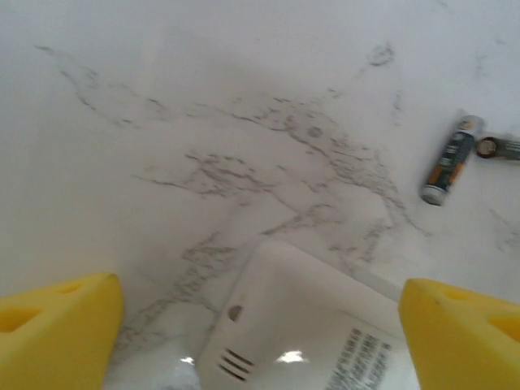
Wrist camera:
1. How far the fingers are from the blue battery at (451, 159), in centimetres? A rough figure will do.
10
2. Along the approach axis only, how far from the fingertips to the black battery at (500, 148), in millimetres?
67
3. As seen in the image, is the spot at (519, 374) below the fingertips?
yes
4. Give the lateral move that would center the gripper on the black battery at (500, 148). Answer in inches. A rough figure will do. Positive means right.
4
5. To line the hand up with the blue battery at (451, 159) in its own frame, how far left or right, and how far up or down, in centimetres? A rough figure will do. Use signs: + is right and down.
[8, -2]
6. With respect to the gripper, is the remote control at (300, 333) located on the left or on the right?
right
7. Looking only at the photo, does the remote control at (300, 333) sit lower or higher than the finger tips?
lower
